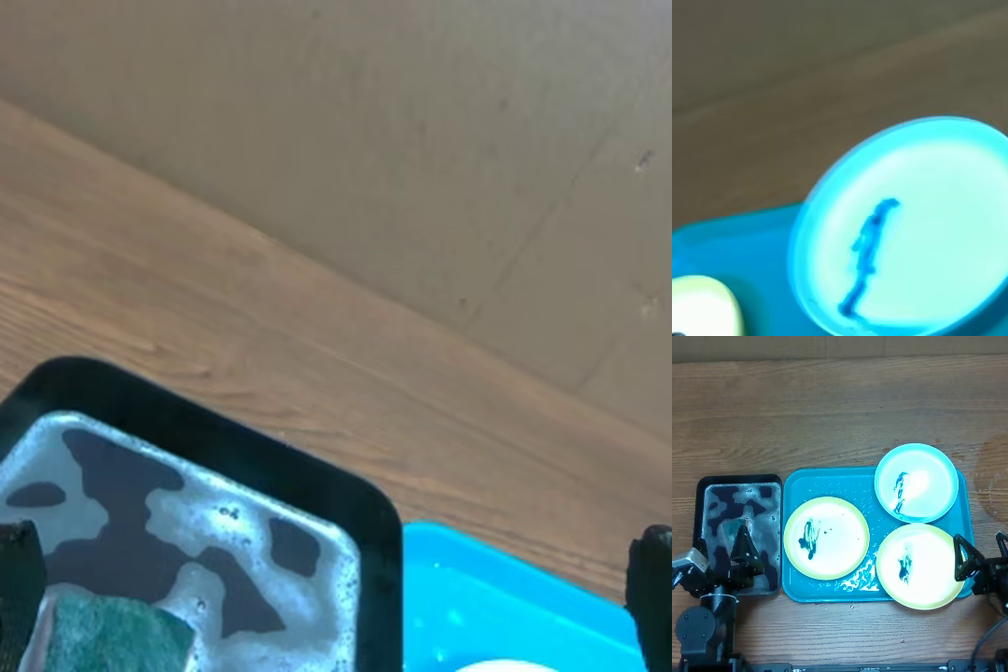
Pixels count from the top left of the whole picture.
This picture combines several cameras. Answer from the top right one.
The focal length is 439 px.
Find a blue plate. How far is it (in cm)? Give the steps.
Pixel: (918, 227)
Endpoints: (820, 326), (1007, 139)
Apparent size = sqrt((1007 - 820)^2 + (326 - 139)^2) = 264 px
Physical size ≈ 18.2 cm
Distance = focal length * physical size / apparent size = 439 * 18.2 / 264 = 30.3 cm
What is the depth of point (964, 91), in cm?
45.3
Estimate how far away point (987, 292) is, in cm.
26.6
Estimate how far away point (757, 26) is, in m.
0.638
